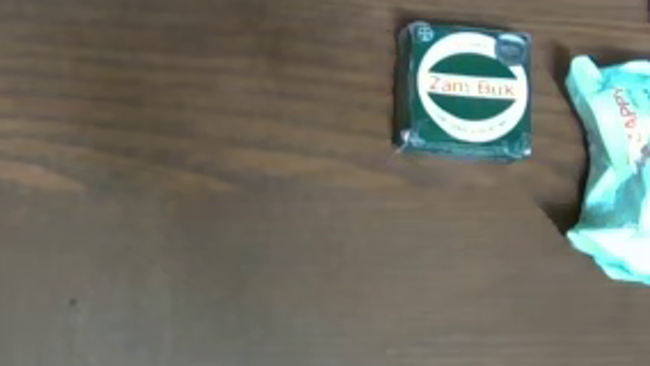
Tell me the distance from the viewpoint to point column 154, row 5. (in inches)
about 14.9 in

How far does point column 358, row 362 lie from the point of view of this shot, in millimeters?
about 363 mm

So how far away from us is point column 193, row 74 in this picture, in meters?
about 0.375 m

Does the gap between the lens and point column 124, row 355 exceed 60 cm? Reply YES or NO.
NO

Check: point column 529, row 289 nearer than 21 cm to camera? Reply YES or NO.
NO

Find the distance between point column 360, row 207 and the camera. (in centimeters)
about 37.9 cm

